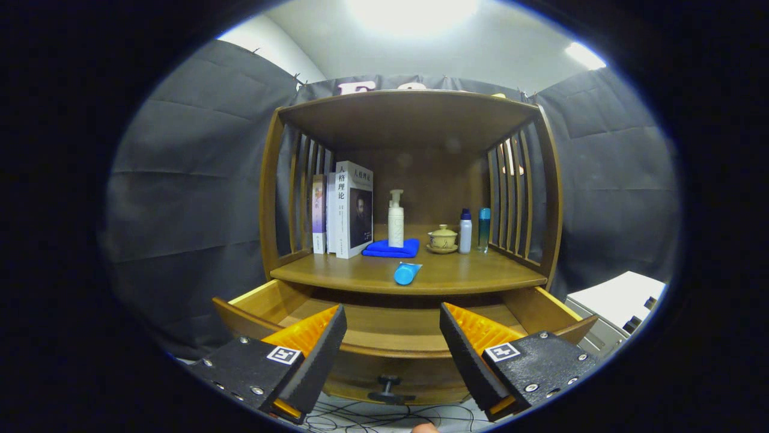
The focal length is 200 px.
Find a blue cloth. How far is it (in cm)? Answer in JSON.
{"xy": [377, 250], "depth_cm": 51.3}
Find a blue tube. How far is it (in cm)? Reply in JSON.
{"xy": [407, 269], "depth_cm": 30.7}
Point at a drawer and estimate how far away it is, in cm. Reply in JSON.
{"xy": [393, 343], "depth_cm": 27.6}
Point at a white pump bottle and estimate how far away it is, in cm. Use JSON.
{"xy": [396, 211], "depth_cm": 54.7}
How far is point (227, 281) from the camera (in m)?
0.69
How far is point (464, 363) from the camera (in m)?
0.07
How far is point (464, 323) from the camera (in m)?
0.11
